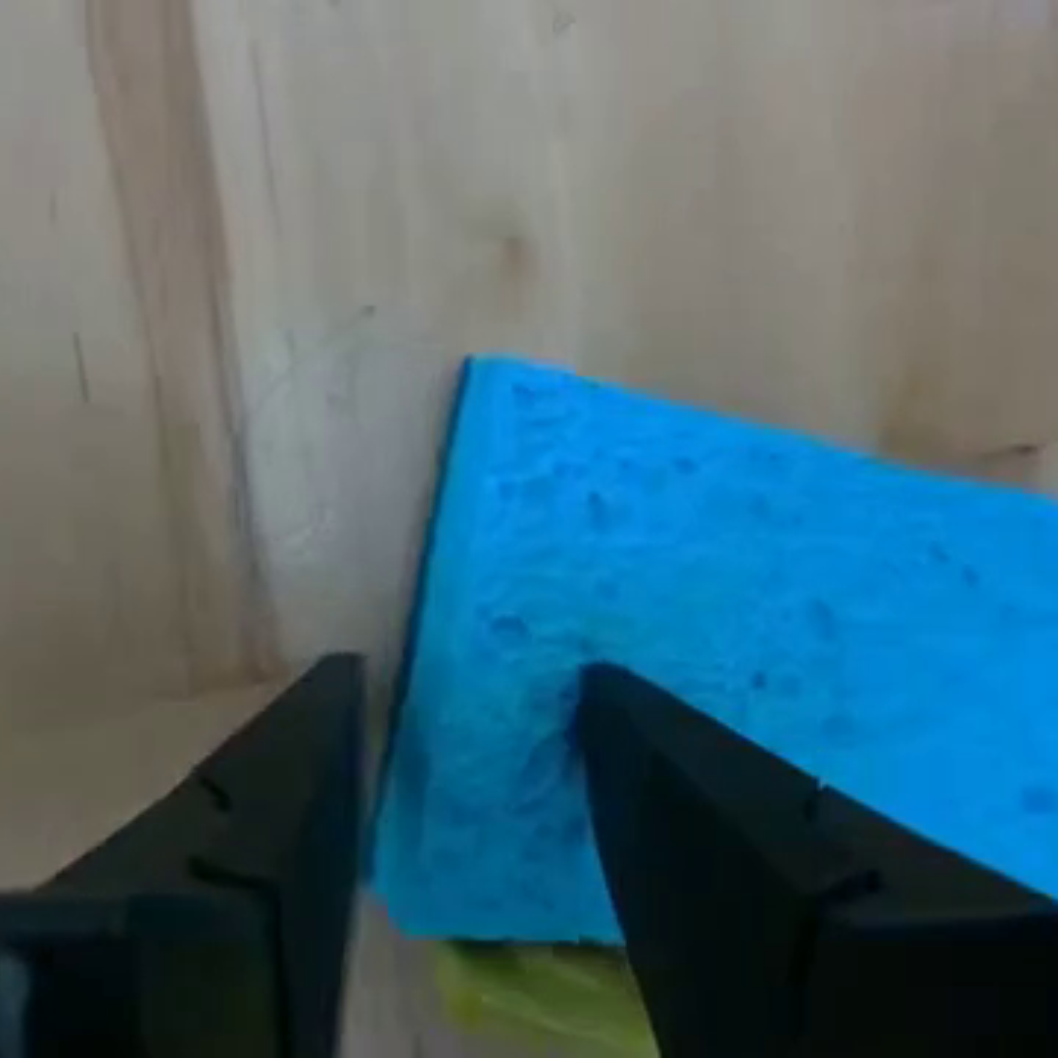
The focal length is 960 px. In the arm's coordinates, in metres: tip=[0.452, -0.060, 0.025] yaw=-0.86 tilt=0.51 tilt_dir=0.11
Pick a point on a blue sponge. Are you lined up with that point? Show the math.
Blue sponge: at (783, 662)
Where the gripper would land: (484, 700)
Error right in the picture ≈ 0.038 m
Error up in the picture ≈ 0.003 m
Picture right, in the arm's axes = (cos(yaw), sin(yaw)) = (cos(-0.86), sin(-0.86)) = (0.652, -0.758)
Picture up, in the arm's axes = (-sin(yaw), cos(yaw)) = (0.758, 0.652)
Move = error right × picture right + error up × picture up = 0.038 × (0.652, -0.758) + 0.003 × (0.758, 0.652) = (0.027, -0.027) m
New position = tip + move = (0.452, -0.060) + (0.027, -0.027) = (0.479, -0.087) m
Length of the move = √(0.027² + (-0.027)²) = 0.038 m
Lined up (within 0.02 m)? 0.038 ≥ 0.02, so no
